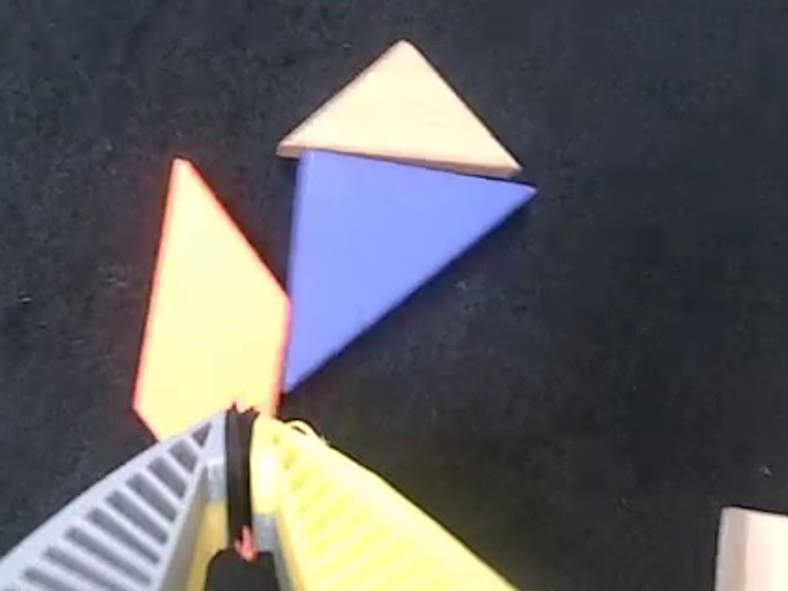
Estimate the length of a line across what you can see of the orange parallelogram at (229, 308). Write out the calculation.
Physical span ~ 2.6 cm
Edges: (148, 296), (287, 318)
Span in pixels = sqrt((287 - 148)**2 + (318 - 296)**2) = 141 px
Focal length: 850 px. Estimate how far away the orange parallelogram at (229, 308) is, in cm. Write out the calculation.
Depth = focal length * physical span / span in pixels = 850 * 2.6 / 141 = 15.7 cm
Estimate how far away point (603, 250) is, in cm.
18.0
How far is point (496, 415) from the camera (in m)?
0.172
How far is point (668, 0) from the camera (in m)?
0.191
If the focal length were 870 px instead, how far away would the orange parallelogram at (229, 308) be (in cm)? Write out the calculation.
Depth = focal length * physical span / span in pixels = 870 * 2.6 / 141 = 16.0 cm
